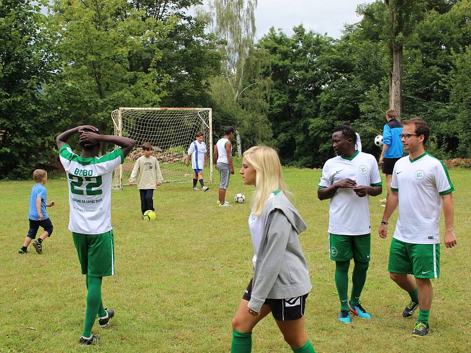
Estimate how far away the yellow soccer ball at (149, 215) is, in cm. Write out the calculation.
Endpoints: (142, 215), (156, 215)
Actual size ≈ 31.4 cm
Apparent size = 156 - 142 = 14 px
Focal length ≈ 490 px
Distance = focal length · actual size / apparent size = 490 · 31.4 / 14 = 1099.0 cm
